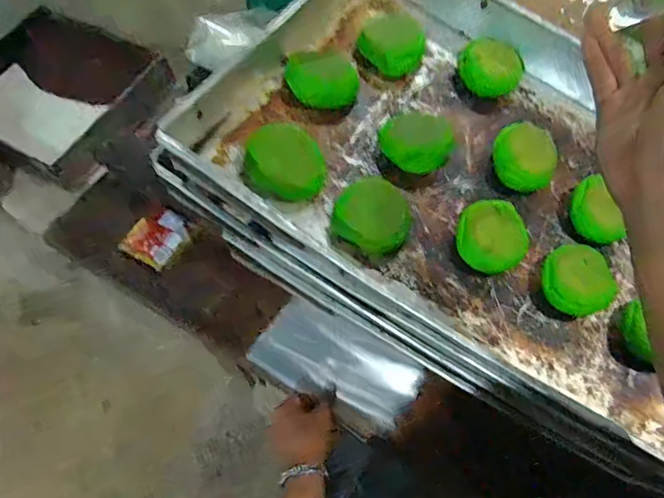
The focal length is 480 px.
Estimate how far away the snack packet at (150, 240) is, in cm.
67.2
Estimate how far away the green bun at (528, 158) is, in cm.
55.7
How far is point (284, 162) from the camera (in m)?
0.483
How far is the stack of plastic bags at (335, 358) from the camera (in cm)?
62.6
